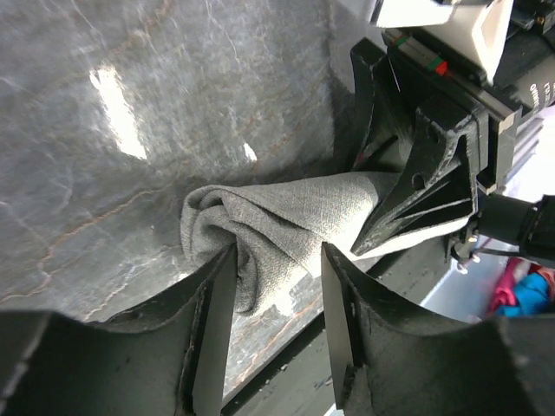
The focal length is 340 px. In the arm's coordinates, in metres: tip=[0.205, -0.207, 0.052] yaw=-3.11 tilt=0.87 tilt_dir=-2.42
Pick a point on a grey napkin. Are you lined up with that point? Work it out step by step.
Grey napkin: pixel (278, 223)
Going straight down, the gripper lands at: (266, 245)
Gap right in the picture ≈ 0.009 m
Gap up in the picture ≈ 0.008 m
Picture right, in the arm's axes = (cos(yaw), sin(yaw)) = (cos(-3.11), sin(-3.11)) = (-1.000, -0.032)
Picture up, in the arm's axes = (-sin(yaw), cos(yaw)) = (0.032, -1.000)
Move = gap right × picture right + gap up × picture up = 0.009 × (-1.000, -0.032) + 0.008 × (0.032, -1.000) = (-0.009, -0.008) m
New position = tip + move = (0.205, -0.207) + (-0.009, -0.008) = (0.196, -0.215) m
Length of the move = √((-0.009)² + (-0.008)²) = 0.012 m
Lined up (within 0.02 m)? 0.012 < 0.02, so yes
